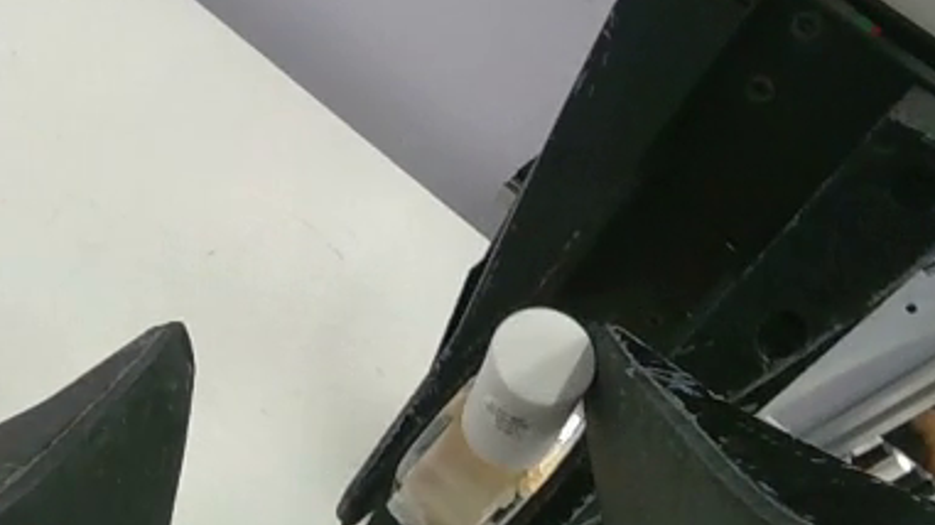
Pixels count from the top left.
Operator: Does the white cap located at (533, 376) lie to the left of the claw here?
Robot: No.
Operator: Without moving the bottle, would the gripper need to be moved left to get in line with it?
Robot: No.
